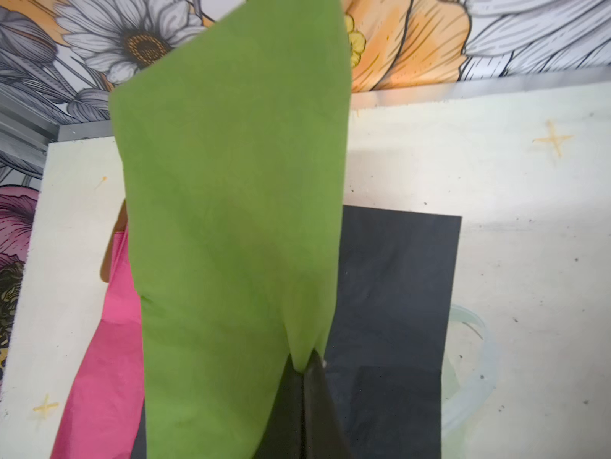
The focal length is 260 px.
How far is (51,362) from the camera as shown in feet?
0.78

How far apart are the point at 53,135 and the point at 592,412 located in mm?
585

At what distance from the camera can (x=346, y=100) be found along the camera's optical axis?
0.07 meters

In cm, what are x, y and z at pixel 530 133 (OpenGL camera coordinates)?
(21.4, 8.6, -24.3)

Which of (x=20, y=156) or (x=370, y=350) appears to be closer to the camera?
(x=370, y=350)

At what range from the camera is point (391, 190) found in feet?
0.80

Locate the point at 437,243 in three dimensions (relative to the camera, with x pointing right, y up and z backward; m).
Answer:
(0.080, -0.008, -0.157)

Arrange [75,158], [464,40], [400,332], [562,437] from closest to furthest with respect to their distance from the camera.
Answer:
[400,332], [562,437], [464,40], [75,158]

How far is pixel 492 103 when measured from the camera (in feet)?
0.83

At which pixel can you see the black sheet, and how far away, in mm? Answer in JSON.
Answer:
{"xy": [394, 297], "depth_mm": 161}

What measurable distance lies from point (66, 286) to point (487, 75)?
48.0cm

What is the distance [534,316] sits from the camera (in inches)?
8.33

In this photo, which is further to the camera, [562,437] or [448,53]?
[448,53]

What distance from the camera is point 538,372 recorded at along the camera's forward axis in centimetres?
20.4

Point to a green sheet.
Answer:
(232, 199)

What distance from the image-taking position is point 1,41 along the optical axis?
21.4cm

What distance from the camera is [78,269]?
10.04 inches

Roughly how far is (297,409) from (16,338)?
0.33 meters

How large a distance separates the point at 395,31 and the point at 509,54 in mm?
127
